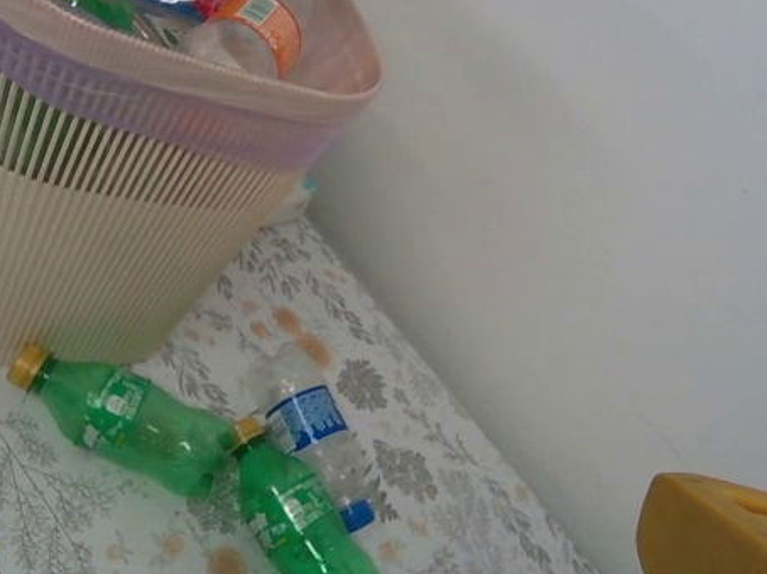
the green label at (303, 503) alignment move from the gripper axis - 4 mm left and 282 mm down
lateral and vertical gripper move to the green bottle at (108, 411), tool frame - 133 mm left and 209 mm down
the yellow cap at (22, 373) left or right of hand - left
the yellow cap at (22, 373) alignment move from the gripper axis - 193 mm left and 190 mm down
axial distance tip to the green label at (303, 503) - 275 mm
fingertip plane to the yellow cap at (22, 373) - 300 mm
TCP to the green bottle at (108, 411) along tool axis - 285 mm
